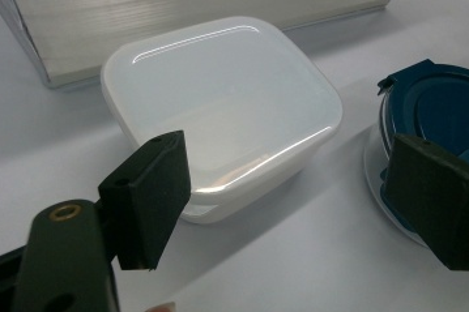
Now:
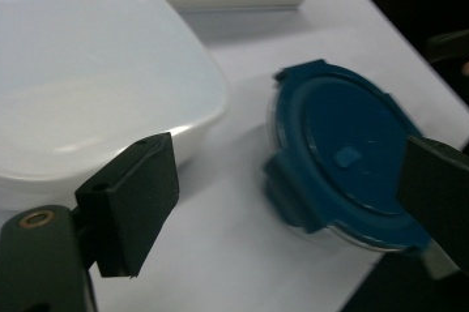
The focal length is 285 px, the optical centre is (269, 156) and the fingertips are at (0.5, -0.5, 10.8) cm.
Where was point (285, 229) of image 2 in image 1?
[398, 234]
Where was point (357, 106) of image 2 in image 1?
out of view
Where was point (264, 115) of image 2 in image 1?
[376, 124]
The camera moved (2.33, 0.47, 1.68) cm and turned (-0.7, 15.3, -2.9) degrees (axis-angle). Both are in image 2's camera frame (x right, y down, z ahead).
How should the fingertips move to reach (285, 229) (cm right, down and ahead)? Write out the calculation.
In image 1: (398, 234)
Lens distortion: small
With the camera's turn undone = (398, 234) rotated by (0.7, -15.3, 2.9) degrees = (311, 229)
Shift in x = 311 - 285 = 26 px
Pixels from centre = 311 - 269 = 42 px
Depth = (focal length * move right - pixels from centre * move ahead) / shift = (285 * 2.33 - 42 * 1.68) / 26 = (664.05 - 70.56) / 26 = 593.49 / 26 = 22.8 cm
Right of the camera = (x - centre x) * depth / focal length = (285 - 269) * 22.8 / 285 = 1.3 cm
Down from the camera = (y - centre y) * depth / focal length = (229 - 156) * 22.8 / 285 = 5.8 cm
Offset = (right, down, depth) - fingertips = (1.3, 5.8, 22.8) - (0.5, -0.5, 10.8) = (0.8, 6.3, 12.0) cm
Between the fingers? no
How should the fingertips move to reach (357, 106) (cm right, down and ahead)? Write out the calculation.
In image 1: out of view, so can't triangulate
Depth ≈ 22.1 cm
Right of the camera = (x - centre x) * depth / focal length = (357 - 269) * 22.1 / 285 = 6.8 cm
Down from the camera = (y - centre y) * depth / focal length = (106 - 156) * 22.1 / 285 = -3.9 cm
Offset = (right, down, depth) - fingertips = (6.8, -3.9, 22.1) - (0.5, -0.5, 10.8) = (6.3, -3.4, 11.3) cm
Between the fingers? no
